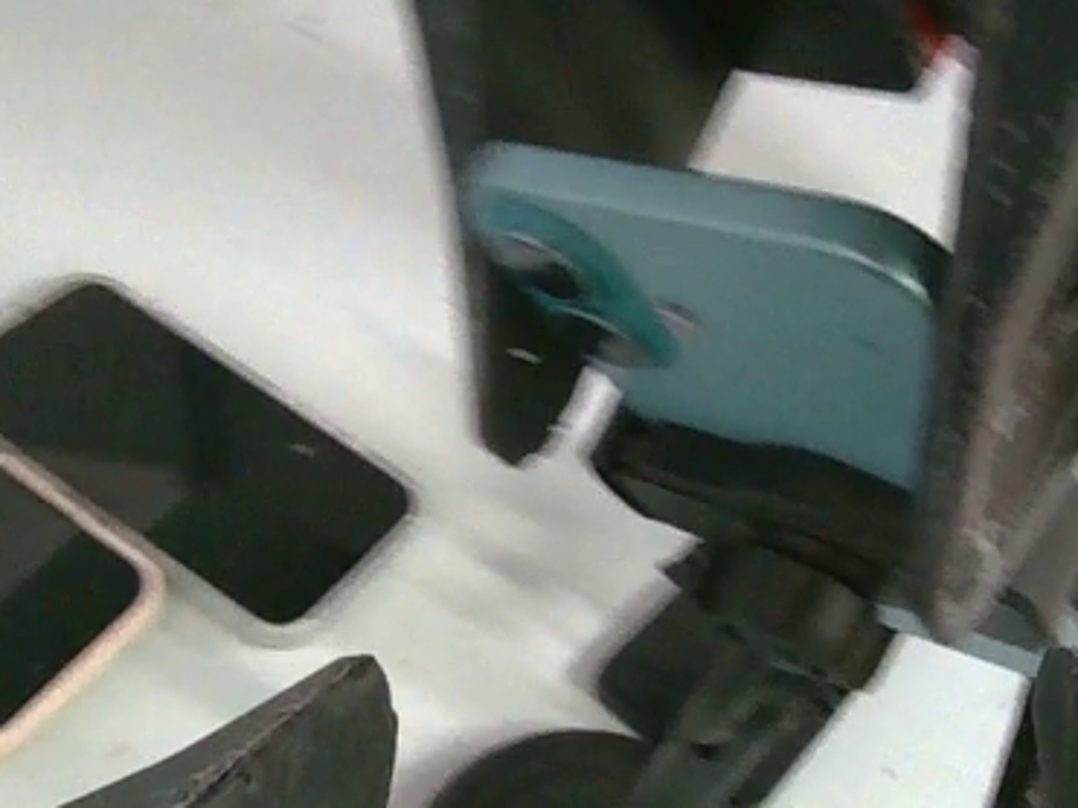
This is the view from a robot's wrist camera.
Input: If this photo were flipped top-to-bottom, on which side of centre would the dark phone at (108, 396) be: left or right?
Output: left
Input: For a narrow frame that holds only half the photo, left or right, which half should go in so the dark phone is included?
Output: left
